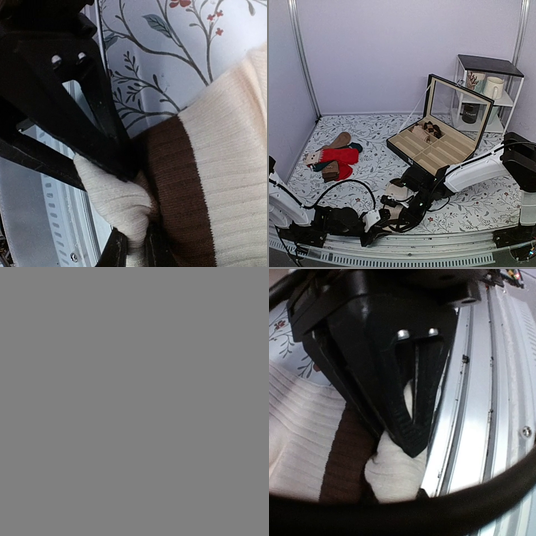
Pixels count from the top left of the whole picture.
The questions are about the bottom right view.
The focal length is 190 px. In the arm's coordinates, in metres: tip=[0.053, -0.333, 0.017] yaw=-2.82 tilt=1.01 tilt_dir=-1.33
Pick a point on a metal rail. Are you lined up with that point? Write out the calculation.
Metal rail: at (482, 408)
Where the gripper would land if lowered straight down: (395, 496)
Gap right in the picture ~ 0.069 m
Gap up in the picture ~ 0.064 m
Picture right, in the arm's axes = (cos(yaw), sin(yaw)) = (cos(-2.82), sin(-2.82)) = (-0.949, -0.316)
Picture up, in the arm's axes = (-sin(yaw), cos(yaw)) = (0.316, -0.949)
Move = gap right * picture right + gap up * picture up = 0.069 * (-0.949, -0.316) + 0.064 * (0.316, -0.949) = (-0.045, -0.083) m
Target = tip + move = (0.053, -0.333) + (-0.045, -0.083) = (0.008, -0.416) m
Distance to move = sqrt((-0.045)**2 + (-0.083)**2) = 0.094 m
Lined up (within 0.02 m)? 0.094 >= 0.02, so no
